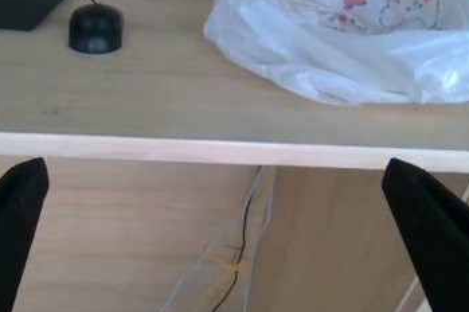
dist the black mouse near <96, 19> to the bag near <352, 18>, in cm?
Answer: 32.8 centimeters.
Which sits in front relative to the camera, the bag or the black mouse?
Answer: The black mouse.
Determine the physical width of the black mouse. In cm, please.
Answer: 5.2 centimeters.
